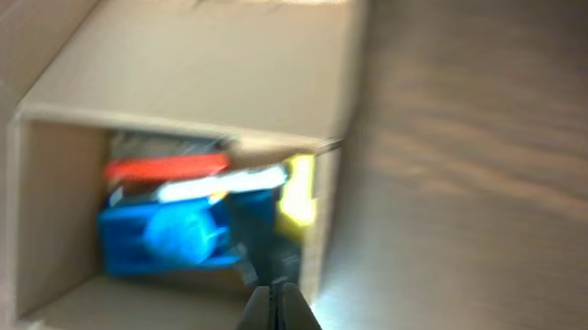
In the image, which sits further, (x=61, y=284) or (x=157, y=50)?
(x=61, y=284)

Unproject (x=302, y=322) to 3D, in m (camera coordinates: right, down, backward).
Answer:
(0.002, 0.031, -0.072)

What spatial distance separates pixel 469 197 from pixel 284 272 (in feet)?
0.50

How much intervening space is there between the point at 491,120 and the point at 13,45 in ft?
1.07

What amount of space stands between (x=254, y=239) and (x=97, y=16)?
20.6cm

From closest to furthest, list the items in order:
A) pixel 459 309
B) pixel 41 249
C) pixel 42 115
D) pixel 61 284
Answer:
1. pixel 42 115
2. pixel 41 249
3. pixel 61 284
4. pixel 459 309

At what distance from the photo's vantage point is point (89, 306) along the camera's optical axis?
0.27 metres

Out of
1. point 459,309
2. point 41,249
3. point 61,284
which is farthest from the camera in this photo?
point 459,309

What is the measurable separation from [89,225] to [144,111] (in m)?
0.15

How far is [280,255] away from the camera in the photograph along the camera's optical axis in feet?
0.96

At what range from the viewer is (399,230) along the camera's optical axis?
29.7 centimetres

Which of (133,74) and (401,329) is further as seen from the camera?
(401,329)

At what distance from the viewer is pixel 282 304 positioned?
81 mm

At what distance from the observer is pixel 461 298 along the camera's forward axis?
0.29 m

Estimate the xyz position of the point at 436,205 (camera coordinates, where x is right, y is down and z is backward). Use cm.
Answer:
(10.9, 3.2, -29.3)

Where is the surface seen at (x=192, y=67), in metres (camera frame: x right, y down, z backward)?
(-0.064, -0.061, -0.234)

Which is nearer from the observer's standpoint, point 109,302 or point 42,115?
point 42,115

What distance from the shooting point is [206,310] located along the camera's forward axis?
28.0 cm

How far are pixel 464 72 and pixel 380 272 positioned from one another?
0.17 m

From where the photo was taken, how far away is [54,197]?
256mm

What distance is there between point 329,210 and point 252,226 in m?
0.06

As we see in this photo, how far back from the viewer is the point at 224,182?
29.0 centimetres

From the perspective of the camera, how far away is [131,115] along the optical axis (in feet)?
0.68
